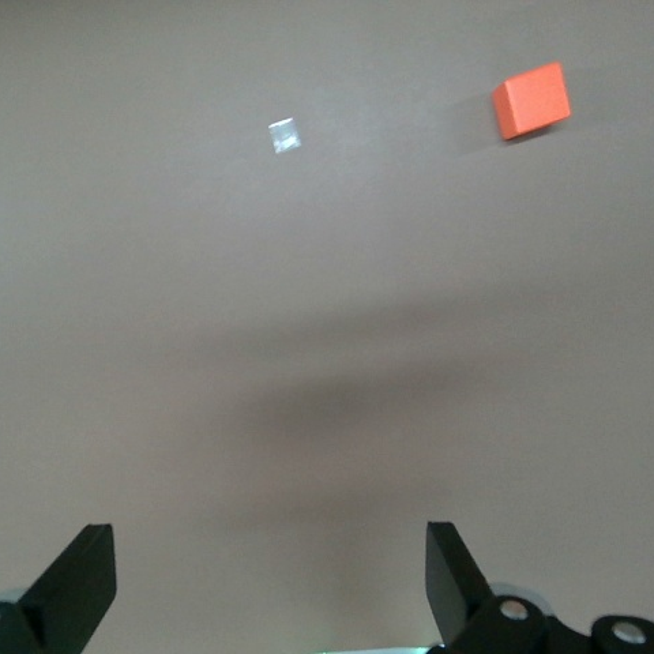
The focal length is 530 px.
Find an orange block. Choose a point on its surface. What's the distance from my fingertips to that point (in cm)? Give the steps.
Where the fingertips would meet: pixel (272, 532), depth ~ 16.4 cm
Orange block: pixel (529, 101), depth ~ 47.8 cm
Forward = object depth - fingertip depth = 47.8 - 16.4 = 31.4 cm
Right of the fingertips ~ 21.4 cm
Down from the fingertips ~ -27.3 cm
Straight-line distance = sqrt(forward**2 + right**2 + down**2) = sqrt(31.4**2 + 21.4**2 + (-27.3)**2) = 46.8 cm
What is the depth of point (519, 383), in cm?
57.7
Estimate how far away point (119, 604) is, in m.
0.684
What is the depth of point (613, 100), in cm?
50.8
